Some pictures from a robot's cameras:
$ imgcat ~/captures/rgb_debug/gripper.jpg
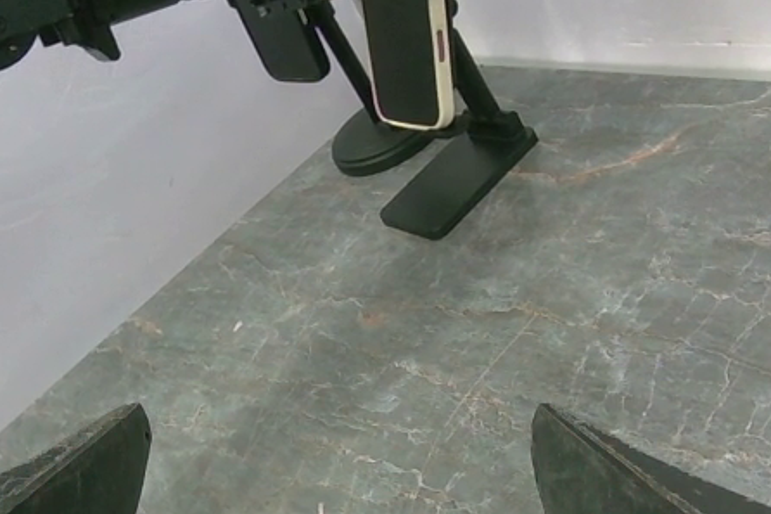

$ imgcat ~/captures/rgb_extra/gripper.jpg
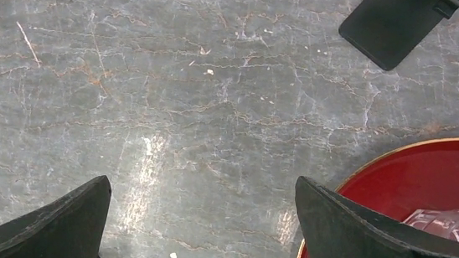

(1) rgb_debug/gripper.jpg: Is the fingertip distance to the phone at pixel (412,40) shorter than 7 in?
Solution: no
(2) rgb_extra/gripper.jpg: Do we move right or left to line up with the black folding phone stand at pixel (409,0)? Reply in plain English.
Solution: With the gripper as reference, the black folding phone stand at pixel (409,0) sits to the right.
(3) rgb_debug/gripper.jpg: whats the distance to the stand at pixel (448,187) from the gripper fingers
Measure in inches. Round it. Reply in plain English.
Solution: The stand at pixel (448,187) lies roughly 15 in from the fingertips.
